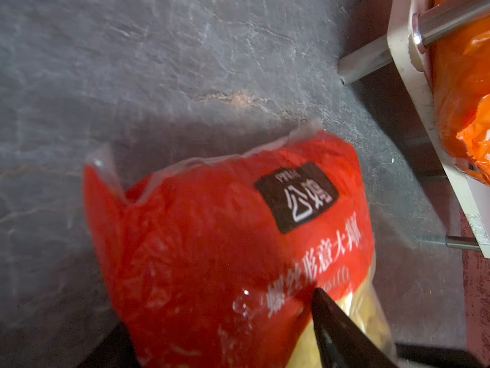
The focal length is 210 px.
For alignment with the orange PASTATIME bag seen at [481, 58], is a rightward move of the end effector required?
yes

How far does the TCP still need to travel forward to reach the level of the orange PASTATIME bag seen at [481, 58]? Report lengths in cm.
9.9

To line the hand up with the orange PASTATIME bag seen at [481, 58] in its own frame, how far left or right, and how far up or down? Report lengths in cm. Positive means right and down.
[17.1, -9.6]

